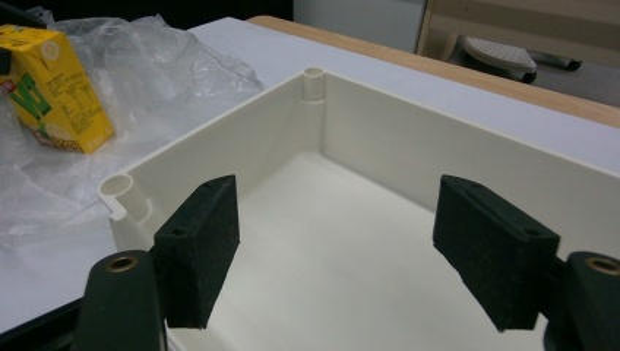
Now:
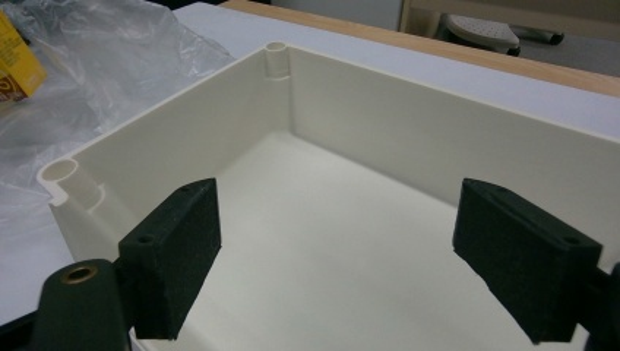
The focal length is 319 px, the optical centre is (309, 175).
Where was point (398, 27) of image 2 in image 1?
[416, 47]
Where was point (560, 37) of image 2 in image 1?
[578, 63]
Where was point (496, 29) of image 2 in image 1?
[513, 53]
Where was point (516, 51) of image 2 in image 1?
[532, 77]
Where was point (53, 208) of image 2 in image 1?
[112, 222]
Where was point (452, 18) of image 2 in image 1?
[469, 40]
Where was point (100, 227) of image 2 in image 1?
[148, 240]
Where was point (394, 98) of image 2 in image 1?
[427, 129]
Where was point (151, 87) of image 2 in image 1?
[184, 100]
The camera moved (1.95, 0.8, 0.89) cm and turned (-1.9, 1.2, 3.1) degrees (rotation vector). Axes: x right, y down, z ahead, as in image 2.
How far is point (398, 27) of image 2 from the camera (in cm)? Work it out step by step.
Match in image 1: (416, 47)
Lens distortion: small
Corrected for the turn = (416, 47) rotated by (1.9, -1.2, -3.1) degrees = (403, 30)
Disparity in x = 403 − 398 = 5 px, too small to triangulate
Estimated depth ≈ 140.1 cm
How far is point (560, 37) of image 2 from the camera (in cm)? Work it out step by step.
Match in image 1: (578, 63)
Lens distortion: small
Corrected for the turn = (578, 63) rotated by (1.9, -1.2, -3.1) degrees = (563, 39)
Disparity in x = 563 − 560 = 3 px, too small to triangulate
Estimated depth ≈ 167.1 cm
